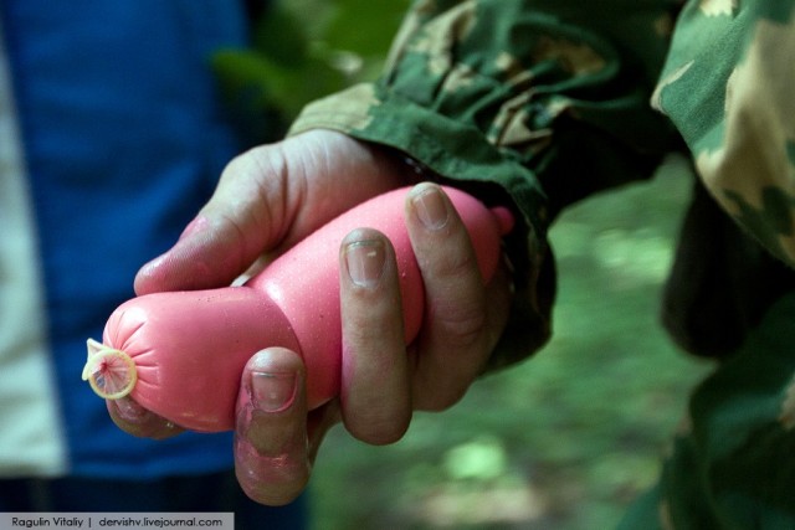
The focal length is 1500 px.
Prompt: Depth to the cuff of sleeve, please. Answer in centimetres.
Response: 45.7 centimetres

